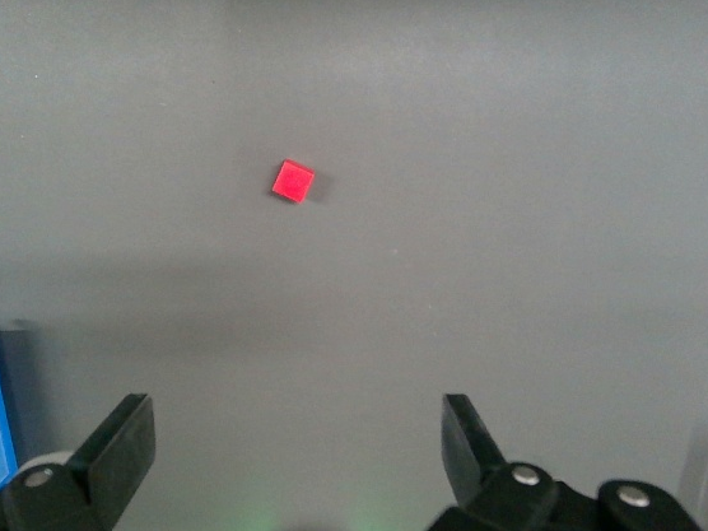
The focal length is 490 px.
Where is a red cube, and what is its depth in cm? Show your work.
Location: (292, 181)
Opposite edges: (276, 174), (310, 189)
Span in pixels = sqrt((310 - 276)^2 + (189 - 174)^2) = 37 px
True span: about 4.1 cm
Depth = focal length * true span / span in pixels = 490 * 4.1 / 37 = 54.3 cm
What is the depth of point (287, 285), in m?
0.608
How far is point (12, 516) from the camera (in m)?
0.094
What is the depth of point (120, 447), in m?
0.127
